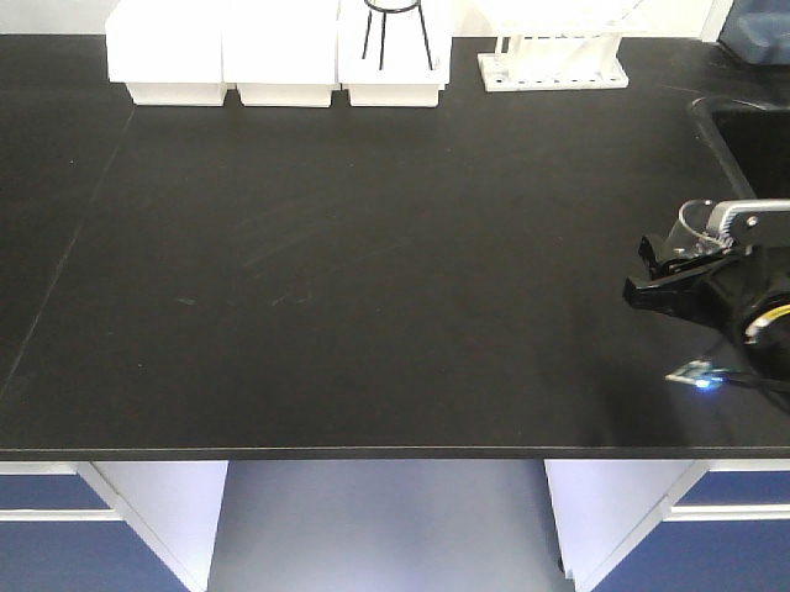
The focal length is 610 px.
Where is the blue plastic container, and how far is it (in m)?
(758, 31), 0.953 m
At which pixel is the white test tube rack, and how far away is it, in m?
(551, 45), 0.921 m
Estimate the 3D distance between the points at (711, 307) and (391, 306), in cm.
31.5
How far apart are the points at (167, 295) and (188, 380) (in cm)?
11.9
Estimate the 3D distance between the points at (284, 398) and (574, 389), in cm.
28.4
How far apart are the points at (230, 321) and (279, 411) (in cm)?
12.3
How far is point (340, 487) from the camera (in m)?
1.323
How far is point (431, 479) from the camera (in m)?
1.330
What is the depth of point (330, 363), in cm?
61.4
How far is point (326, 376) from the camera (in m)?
0.603
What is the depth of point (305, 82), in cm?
85.1
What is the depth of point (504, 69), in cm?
94.2
